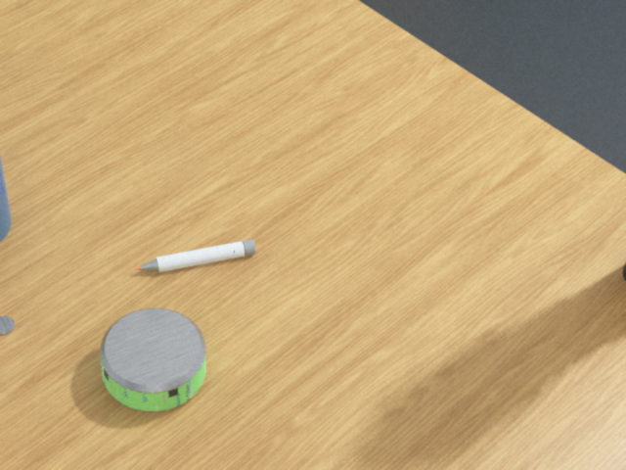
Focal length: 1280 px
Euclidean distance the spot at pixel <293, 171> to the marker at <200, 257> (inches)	5.8
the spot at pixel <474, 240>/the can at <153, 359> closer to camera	can at <153, 359>
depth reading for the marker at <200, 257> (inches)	44.4
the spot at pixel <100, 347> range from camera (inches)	40.6
